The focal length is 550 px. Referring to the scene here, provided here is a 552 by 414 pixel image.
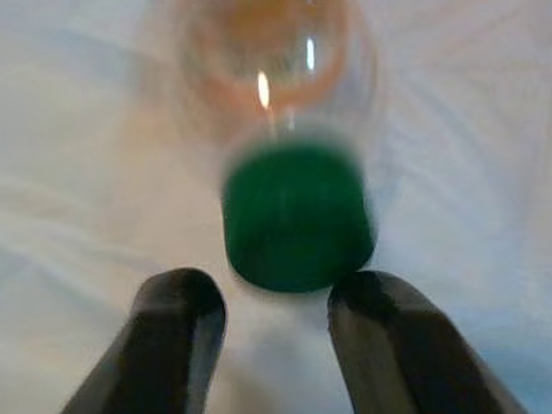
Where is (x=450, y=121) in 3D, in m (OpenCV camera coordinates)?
(0.058, -0.028, 0.186)

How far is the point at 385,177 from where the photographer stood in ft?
0.581

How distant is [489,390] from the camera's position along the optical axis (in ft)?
0.214

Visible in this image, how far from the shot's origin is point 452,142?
0.182m

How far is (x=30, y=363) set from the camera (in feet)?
0.526

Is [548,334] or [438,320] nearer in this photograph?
[438,320]

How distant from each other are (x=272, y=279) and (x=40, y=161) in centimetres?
14.0

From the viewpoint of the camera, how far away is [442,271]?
16.0 cm

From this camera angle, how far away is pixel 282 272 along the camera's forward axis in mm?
99

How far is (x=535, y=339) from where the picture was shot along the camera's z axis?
14.7 cm

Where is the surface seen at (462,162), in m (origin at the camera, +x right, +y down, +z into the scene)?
(0.059, -0.014, 0.178)

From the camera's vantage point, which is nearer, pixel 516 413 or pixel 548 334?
pixel 516 413

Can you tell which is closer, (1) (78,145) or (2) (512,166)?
(2) (512,166)

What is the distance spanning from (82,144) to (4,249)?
4.9 cm

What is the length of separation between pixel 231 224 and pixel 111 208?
3.89 inches

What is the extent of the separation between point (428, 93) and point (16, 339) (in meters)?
0.159

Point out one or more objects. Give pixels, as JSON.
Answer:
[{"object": "plastic bottle", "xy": [273, 67]}]

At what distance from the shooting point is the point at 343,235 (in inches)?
3.85
